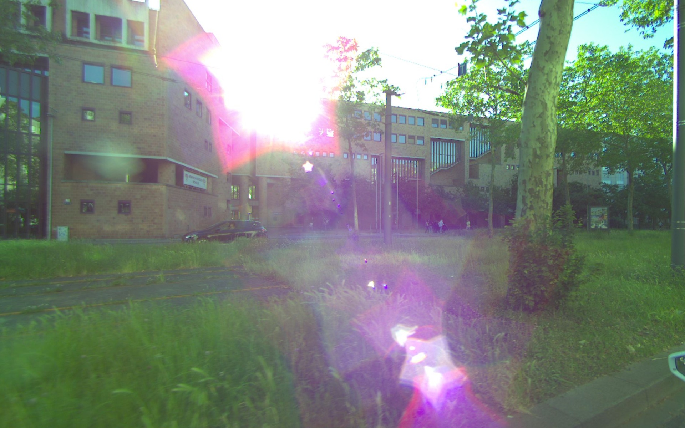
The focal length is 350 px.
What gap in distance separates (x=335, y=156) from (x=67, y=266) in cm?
5053

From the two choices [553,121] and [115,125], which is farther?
[115,125]

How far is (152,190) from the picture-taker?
90.1 ft

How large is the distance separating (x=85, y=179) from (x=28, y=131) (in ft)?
15.4

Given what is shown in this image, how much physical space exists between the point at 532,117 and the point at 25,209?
32.3m

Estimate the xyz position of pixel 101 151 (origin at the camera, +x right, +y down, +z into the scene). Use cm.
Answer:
(-1825, -469, 2637)

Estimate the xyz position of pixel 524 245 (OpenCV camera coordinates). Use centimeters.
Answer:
(227, 34, 443)

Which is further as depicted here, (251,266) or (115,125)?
(115,125)

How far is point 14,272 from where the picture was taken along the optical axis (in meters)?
8.59

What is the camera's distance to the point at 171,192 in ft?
95.6

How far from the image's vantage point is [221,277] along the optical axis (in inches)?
329

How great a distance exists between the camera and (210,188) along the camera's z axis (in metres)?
41.7

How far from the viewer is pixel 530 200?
15.5ft

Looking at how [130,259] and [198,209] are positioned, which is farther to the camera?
[198,209]

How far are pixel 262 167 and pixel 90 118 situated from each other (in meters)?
28.9

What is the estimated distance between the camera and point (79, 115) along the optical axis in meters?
25.9

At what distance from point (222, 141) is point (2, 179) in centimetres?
2150

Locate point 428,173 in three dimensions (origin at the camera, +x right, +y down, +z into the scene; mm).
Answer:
(16086, -8010, 67835)

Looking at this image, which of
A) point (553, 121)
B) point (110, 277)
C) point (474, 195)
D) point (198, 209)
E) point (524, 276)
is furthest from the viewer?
point (474, 195)

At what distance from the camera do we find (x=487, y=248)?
15029 mm

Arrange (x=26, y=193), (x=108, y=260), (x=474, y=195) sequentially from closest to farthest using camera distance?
(x=108, y=260) < (x=26, y=193) < (x=474, y=195)

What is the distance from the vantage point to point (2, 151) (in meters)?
24.0

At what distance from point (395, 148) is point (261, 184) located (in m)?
23.9
